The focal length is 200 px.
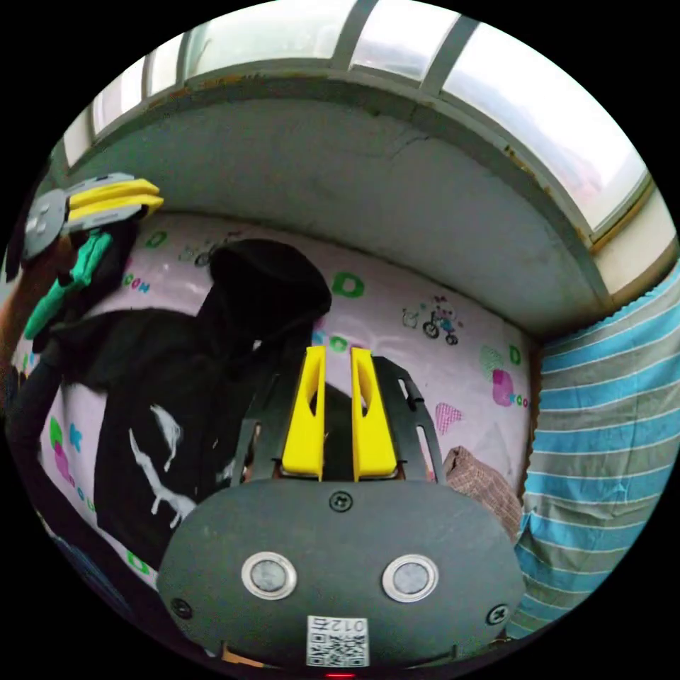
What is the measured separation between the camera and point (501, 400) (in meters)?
0.478

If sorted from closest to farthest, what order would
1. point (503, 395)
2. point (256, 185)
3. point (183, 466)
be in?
point (183, 466), point (256, 185), point (503, 395)

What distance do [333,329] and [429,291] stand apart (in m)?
0.319

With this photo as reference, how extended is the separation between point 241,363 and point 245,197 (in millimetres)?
431

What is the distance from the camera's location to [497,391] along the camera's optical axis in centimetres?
48.3

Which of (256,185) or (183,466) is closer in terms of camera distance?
(183,466)

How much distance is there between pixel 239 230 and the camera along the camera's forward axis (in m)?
0.461

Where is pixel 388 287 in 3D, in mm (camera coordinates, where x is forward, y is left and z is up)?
(498, -122, 152)

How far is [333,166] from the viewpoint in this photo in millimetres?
300

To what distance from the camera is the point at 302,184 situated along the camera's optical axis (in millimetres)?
350

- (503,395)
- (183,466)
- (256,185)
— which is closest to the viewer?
(183,466)

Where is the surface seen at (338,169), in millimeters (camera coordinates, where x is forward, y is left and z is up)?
(304, 7, 351)

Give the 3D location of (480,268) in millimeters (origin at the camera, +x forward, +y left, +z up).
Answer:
(441, -379, 212)

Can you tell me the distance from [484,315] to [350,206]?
542 mm

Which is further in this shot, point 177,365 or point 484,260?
point 484,260

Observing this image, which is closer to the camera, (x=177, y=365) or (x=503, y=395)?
(x=177, y=365)

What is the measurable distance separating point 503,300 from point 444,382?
37.2 cm

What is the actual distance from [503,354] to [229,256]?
81.6cm

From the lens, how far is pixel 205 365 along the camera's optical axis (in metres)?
0.315

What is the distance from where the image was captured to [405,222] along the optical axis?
0.393 m

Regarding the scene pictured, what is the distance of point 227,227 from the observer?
457 millimetres

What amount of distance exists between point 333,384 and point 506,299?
61.1 centimetres

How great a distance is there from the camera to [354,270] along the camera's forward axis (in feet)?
1.613
